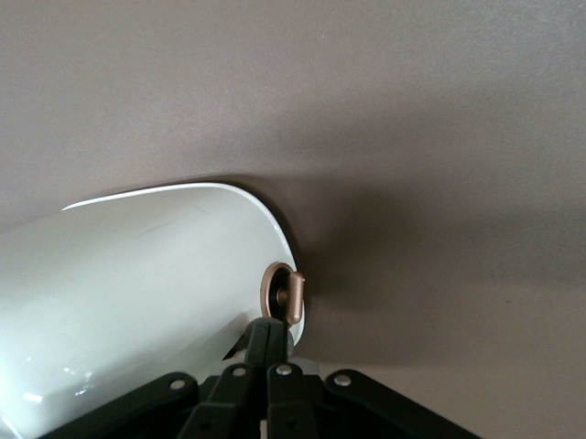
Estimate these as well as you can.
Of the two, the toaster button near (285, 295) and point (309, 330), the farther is point (309, 330).
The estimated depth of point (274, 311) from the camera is 18.9 centimeters.
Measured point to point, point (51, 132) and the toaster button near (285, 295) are 24.1 centimeters apart.
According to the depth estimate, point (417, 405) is 9.3 centimeters from the camera.
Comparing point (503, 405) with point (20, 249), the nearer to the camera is point (20, 249).
